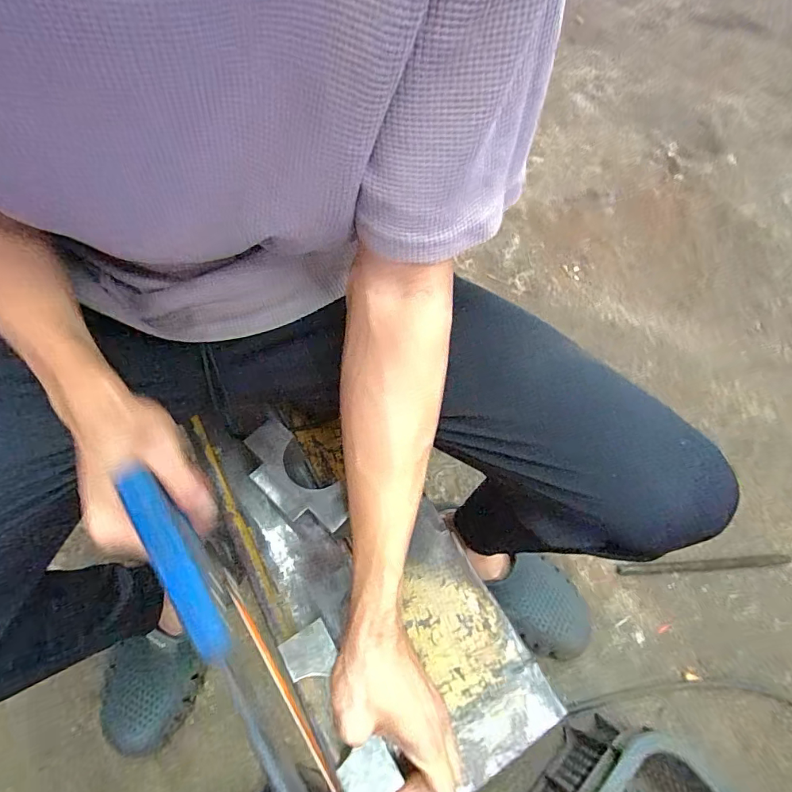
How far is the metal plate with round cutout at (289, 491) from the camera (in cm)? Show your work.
Endpoints: (249, 436), (340, 530)
Actual size ≈ 12.1 cm
Size in the image = √((340 − 249)² + (530 − 436)²) = 131 px
Focal length ≈ 450 px
Depth = focal length × actual size ÷ size in the image = 450 × 12.1 ÷ 131 = 41.6 cm
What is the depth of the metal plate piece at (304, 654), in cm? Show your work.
Endpoints: (303, 628), (327, 678)
Actual size ≈ 4.3 cm
Size in the image = √((327 − 303)² + (678 − 628)²) = 55 px
Depth = focal length × actual size ÷ size in the image = 450 × 4.3 ÷ 55 = 35.2 cm
